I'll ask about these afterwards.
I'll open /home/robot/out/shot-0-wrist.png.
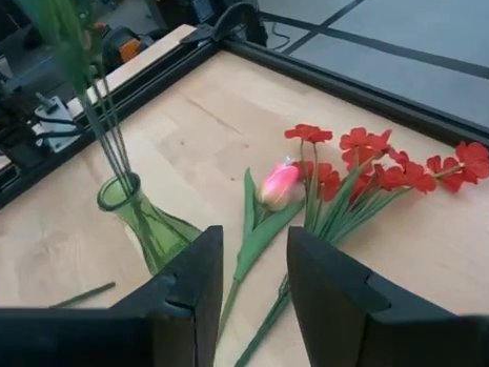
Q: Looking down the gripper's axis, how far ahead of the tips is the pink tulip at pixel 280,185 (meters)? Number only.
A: 0.209
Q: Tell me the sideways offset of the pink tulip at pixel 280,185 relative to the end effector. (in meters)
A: right 0.041
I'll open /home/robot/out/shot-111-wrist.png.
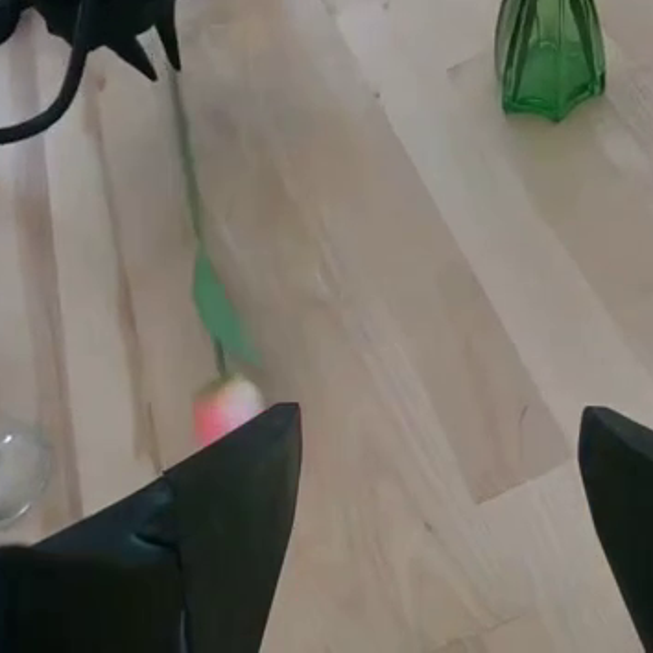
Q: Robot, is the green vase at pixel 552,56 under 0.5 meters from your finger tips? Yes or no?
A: Yes.
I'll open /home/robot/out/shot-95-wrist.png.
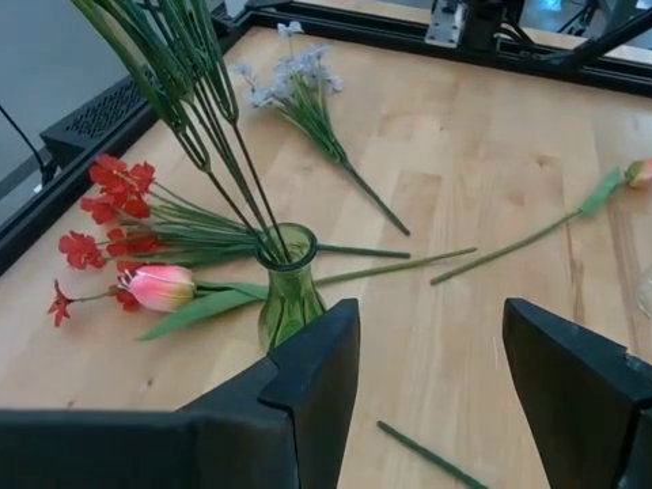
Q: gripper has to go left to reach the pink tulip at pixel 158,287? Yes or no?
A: Yes.
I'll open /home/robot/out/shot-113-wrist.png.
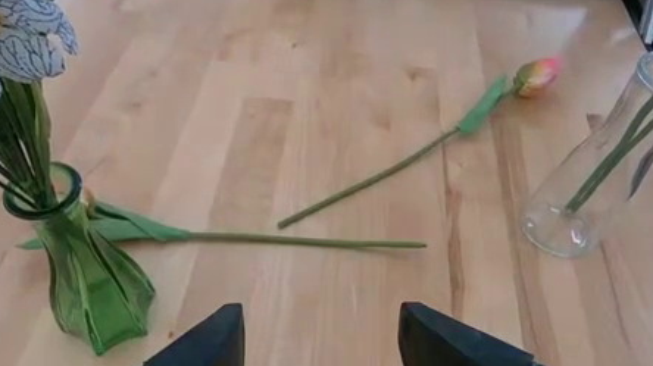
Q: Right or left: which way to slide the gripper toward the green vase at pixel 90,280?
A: left
